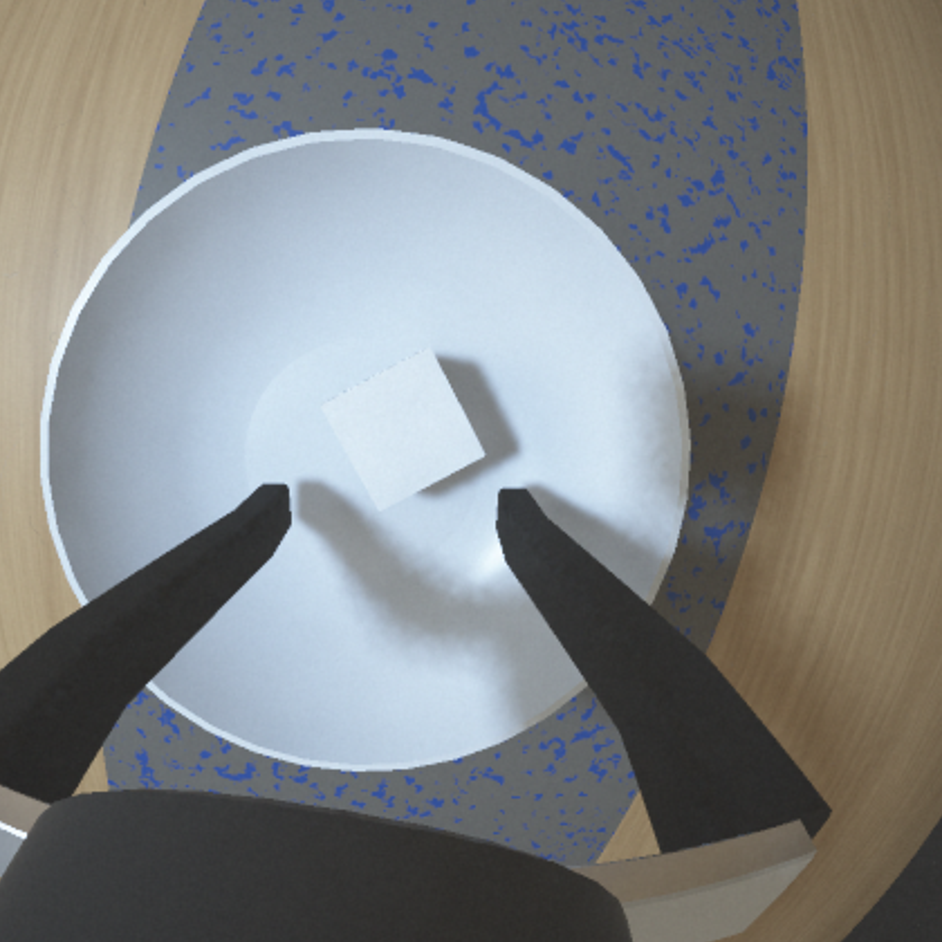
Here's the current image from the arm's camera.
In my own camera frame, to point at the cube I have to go up.
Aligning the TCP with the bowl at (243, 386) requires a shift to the left.
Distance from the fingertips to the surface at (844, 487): 22 centimetres.
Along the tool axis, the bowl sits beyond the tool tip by 2 centimetres.
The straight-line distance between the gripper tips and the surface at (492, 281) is 8 centimetres.
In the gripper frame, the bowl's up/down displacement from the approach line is 3 centimetres up.
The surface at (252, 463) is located 5 centimetres from the end effector's fingertips.
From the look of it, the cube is 14 centimetres from the camera.
